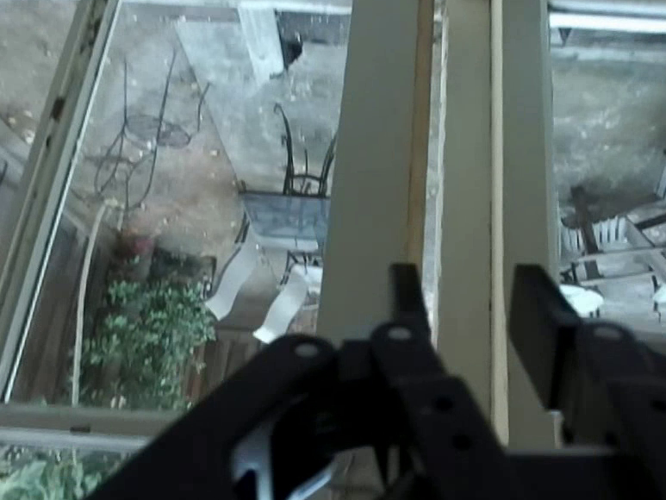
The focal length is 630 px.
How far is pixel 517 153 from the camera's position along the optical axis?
52.6cm

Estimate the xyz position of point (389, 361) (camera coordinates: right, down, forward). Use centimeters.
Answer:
(1.0, 2.1, 11.8)

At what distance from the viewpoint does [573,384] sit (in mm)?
130

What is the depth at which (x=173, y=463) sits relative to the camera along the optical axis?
91 mm

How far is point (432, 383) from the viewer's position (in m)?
0.103

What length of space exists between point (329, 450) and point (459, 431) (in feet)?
0.125

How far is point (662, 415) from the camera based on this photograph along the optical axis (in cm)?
9.4

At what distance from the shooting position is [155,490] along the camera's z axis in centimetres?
8.6

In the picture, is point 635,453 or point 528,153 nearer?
point 635,453

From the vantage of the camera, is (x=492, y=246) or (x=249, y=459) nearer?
(x=249, y=459)

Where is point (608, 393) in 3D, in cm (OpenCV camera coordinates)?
(4.5, 2.3, 10.2)

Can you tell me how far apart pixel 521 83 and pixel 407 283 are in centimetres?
45.2

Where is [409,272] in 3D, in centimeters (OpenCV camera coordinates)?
(1.9, 0.6, 15.9)

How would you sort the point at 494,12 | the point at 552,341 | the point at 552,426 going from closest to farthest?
the point at 552,341 < the point at 552,426 < the point at 494,12

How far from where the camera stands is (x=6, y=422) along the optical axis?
0.396 metres

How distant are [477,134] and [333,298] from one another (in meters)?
0.303

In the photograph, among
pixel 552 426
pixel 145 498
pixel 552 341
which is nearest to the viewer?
pixel 145 498

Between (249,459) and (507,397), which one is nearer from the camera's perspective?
(249,459)

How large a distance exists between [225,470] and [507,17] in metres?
0.575

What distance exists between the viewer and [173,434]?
0.097 m

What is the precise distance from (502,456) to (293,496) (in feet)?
0.149

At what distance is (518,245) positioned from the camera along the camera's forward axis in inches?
19.43

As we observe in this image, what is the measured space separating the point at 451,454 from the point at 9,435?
1.301ft
